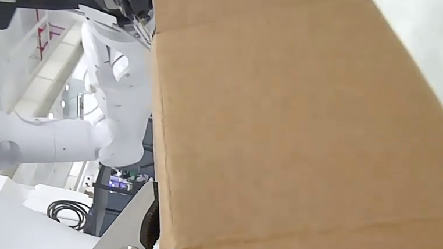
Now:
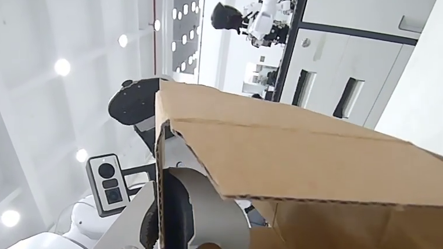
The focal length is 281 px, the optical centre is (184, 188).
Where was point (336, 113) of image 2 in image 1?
hidden
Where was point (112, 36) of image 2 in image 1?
out of view
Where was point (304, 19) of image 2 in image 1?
out of view
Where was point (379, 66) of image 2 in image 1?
out of view
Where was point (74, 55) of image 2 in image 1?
out of view
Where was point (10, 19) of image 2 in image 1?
out of view
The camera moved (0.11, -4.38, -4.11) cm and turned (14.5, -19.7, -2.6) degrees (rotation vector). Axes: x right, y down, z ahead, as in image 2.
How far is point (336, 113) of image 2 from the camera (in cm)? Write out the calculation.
Same point in image 1: hidden, so can't triangulate
Estimated depth ≈ 85.9 cm
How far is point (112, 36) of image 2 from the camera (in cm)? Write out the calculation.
Same point in image 1: out of view, so can't triangulate
Estimated depth ≈ 492.1 cm
